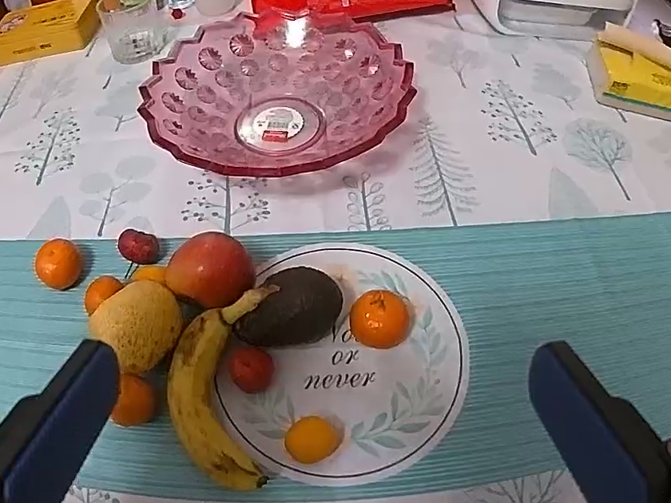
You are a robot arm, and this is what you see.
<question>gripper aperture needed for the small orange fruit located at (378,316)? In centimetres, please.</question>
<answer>Around 4.6 centimeters across.</answer>
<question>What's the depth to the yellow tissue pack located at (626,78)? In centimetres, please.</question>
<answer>Somewhere near 51.9 centimeters.</answer>
